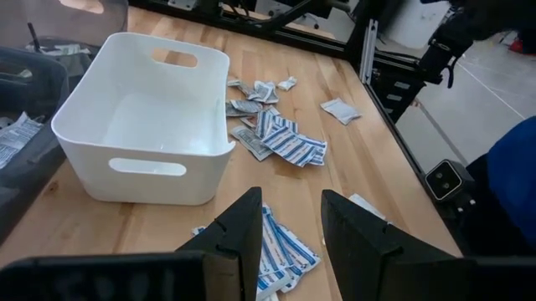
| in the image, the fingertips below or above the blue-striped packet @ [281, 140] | below |
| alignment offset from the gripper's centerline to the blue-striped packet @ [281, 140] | right: 0.4 centimetres, down: 5.4 centimetres |
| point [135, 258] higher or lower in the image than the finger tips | lower |
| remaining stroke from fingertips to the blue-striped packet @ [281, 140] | 25.3 centimetres |
